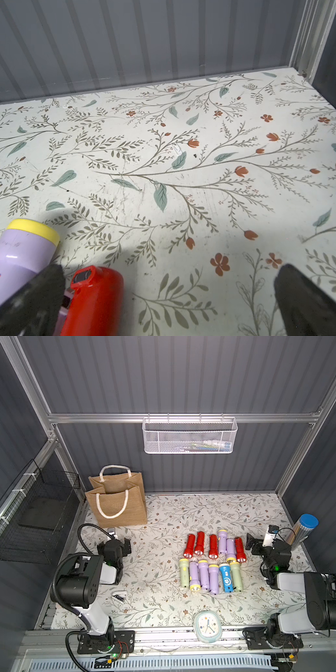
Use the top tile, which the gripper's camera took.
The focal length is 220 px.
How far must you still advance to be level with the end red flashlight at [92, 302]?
31 millimetres
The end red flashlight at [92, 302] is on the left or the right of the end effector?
left
